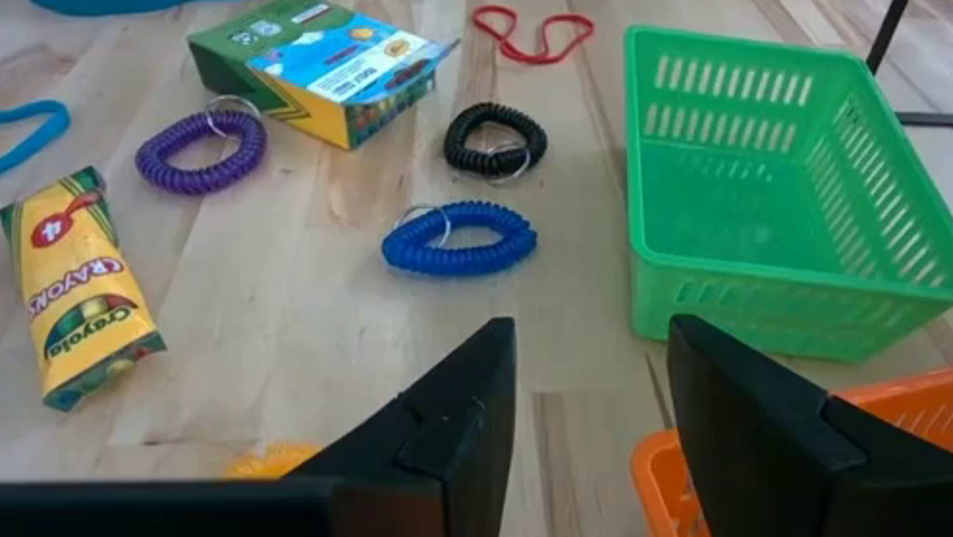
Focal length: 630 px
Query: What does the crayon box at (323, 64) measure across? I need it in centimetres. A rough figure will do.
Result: About 11 cm.
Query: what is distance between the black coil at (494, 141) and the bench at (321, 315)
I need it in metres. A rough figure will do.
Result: About 0.13 m.
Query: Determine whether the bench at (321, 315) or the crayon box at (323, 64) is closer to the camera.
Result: The bench.
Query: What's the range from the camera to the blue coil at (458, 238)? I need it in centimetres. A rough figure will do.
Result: About 26 cm.
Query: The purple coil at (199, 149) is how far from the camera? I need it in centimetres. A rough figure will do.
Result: About 29 cm.
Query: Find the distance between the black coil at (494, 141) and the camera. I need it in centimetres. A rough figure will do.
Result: About 31 cm.
